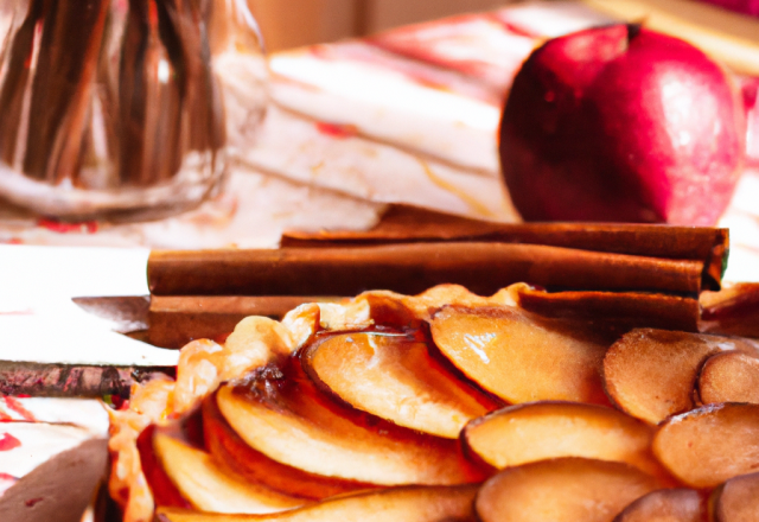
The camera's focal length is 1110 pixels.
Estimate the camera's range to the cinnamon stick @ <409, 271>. Approximately 28.3 cm.
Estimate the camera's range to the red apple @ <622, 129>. Approximately 31.7 cm.
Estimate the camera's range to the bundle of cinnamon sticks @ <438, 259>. Approximately 28.3 cm.
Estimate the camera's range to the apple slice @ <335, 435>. Approximately 22.6 cm.
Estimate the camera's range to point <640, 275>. Approximately 27.1 cm.
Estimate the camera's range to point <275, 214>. Approximately 37.0 cm.
